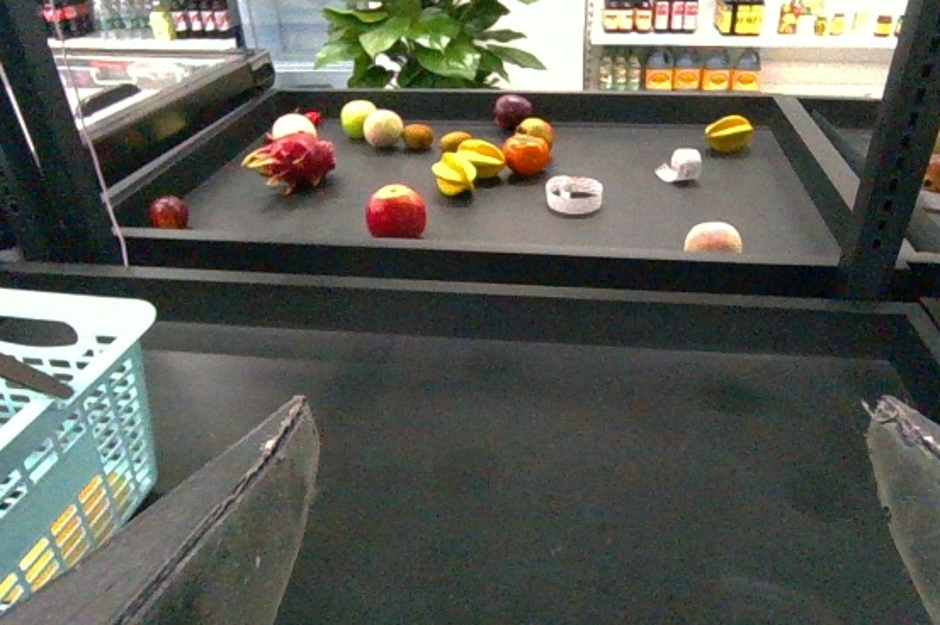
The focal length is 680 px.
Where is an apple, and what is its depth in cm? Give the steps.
Position in the image: (395, 211)
Opposite edges: (366, 210), (425, 210)
Span in pixels = 425 - 366 = 59 px
True span ≈ 9.4 cm
Distance from the camera = focal length × true span / span in pixels = 680 × 9.4 / 59 = 108.3 cm
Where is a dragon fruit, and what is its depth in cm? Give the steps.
Position in the image: (296, 160)
Opposite edges: (258, 171), (334, 153)
Span in pixels = √((334 - 258)² + (171 - 153)²) = 78 px
True span ≈ 14.2 cm
Distance from the camera = focal length × true span / span in pixels = 680 × 14.2 / 78 = 123.8 cm
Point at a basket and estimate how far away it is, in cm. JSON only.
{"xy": [67, 466], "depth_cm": 50.5}
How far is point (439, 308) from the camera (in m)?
0.842
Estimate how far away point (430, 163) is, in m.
1.363
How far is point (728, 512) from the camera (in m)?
0.621
